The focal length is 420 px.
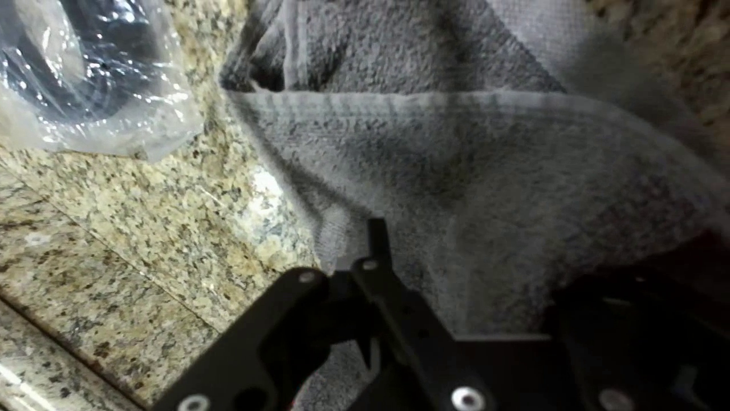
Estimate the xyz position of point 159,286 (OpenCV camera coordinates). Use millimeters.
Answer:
(-181, 70, 364)

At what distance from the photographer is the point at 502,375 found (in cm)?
8.5

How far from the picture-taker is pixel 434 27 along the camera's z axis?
0.151 metres

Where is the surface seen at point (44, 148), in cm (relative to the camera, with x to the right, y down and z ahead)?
(-24.9, -4.5, 32.2)

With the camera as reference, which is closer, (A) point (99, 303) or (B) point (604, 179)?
(B) point (604, 179)

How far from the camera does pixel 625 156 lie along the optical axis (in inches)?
4.73

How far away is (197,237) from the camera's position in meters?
0.301

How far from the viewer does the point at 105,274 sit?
1.151ft

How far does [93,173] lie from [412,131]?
27.3cm

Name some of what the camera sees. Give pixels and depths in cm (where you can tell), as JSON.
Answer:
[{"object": "speckled counter", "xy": [187, 228], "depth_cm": 30.0}, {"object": "grey towel", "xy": [399, 154], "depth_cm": 16.3}, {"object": "clear plastic bag", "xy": [97, 80]}]

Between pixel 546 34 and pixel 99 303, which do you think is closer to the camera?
pixel 546 34

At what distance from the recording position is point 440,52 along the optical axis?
15.3cm

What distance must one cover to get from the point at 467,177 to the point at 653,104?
65 millimetres

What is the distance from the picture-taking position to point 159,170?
27.9 cm

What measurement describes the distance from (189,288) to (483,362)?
310 mm

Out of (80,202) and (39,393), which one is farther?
(80,202)

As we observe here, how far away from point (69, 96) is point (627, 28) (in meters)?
0.286

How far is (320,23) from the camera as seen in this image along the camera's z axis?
16.3 centimetres
